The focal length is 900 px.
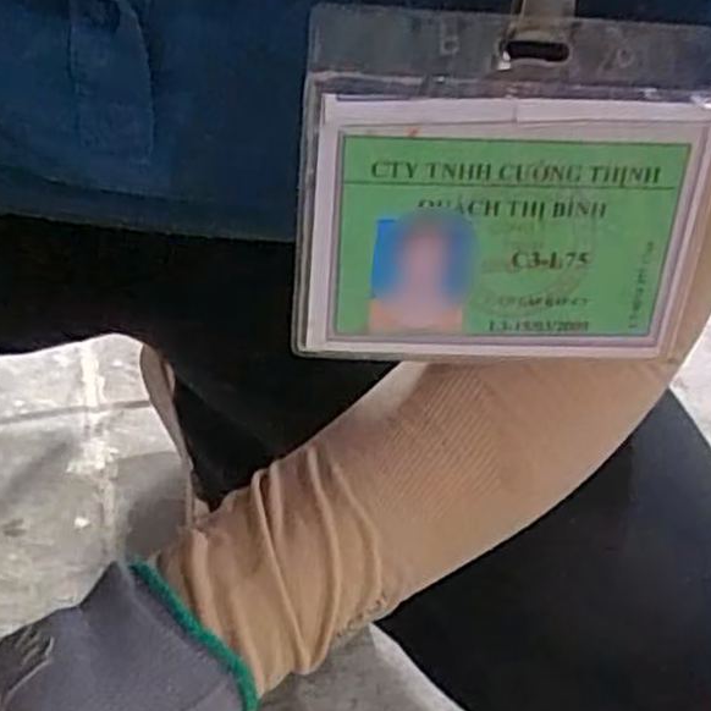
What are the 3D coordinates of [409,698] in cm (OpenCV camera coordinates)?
(3.3, 20.6, 53.6)

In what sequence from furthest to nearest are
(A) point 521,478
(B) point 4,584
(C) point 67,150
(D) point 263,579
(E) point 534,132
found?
(B) point 4,584
(A) point 521,478
(D) point 263,579
(C) point 67,150
(E) point 534,132

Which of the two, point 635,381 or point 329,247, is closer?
point 329,247

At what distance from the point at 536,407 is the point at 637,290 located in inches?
3.09

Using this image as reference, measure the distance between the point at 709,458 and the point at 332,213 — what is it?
25.8 cm

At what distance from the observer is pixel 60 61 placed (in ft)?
0.733

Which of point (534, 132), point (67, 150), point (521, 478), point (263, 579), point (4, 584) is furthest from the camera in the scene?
point (4, 584)

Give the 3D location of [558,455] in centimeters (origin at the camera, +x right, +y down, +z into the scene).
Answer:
(7.0, 3.4, 30.8)

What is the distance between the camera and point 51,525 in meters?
0.641

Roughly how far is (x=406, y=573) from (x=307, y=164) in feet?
0.471

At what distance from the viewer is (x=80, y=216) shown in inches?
11.16

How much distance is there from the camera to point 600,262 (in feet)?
0.747

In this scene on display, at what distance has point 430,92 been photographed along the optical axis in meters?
0.205

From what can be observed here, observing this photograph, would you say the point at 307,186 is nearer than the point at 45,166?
Yes

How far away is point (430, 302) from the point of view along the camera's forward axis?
22.6 cm

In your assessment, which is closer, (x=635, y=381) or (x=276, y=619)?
(x=276, y=619)

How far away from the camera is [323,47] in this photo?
0.655 ft

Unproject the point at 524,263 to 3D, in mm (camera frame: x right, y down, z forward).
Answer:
(42, -23, 225)

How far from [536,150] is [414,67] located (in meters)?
0.035

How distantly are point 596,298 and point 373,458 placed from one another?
0.316 ft

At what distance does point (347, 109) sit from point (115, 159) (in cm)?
8.0

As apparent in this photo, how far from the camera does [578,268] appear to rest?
22.8cm

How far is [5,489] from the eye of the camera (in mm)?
672
